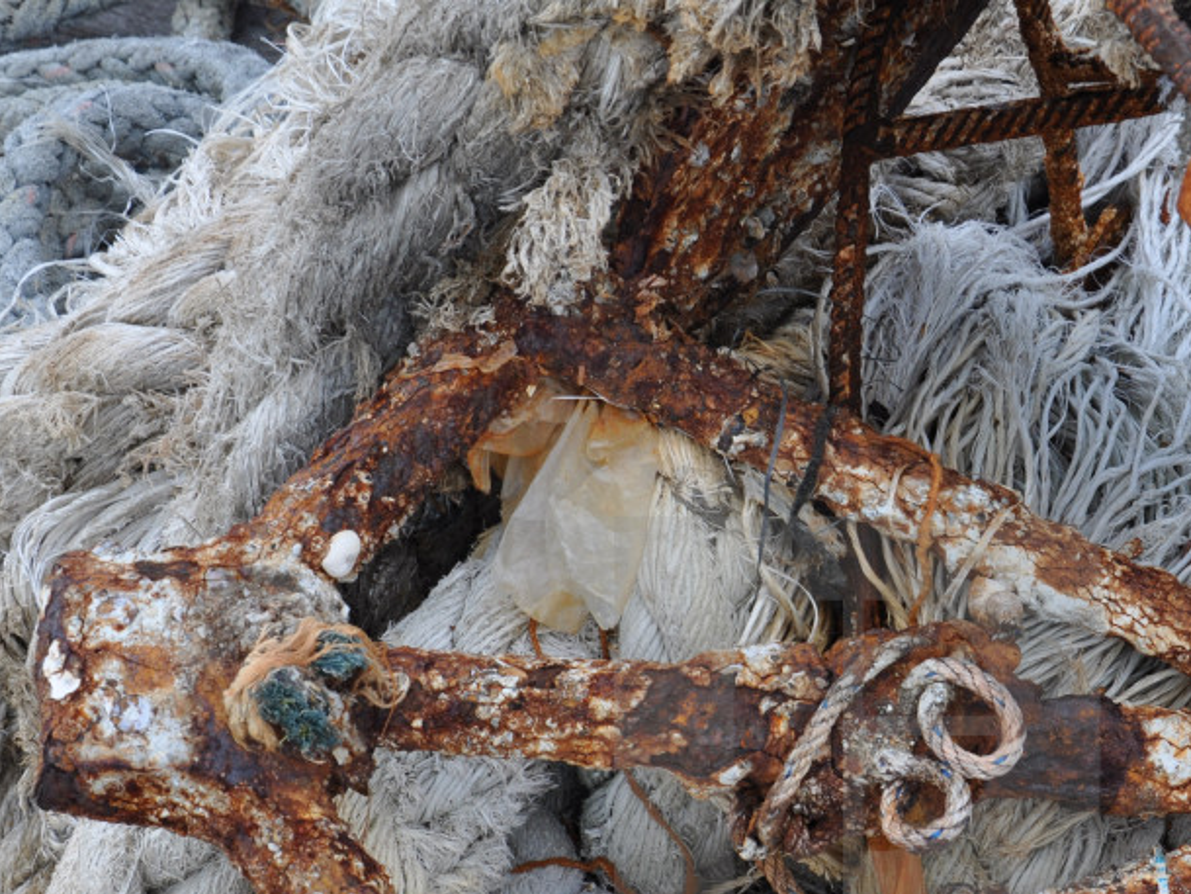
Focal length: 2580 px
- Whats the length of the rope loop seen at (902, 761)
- Around 9.1 centimeters.
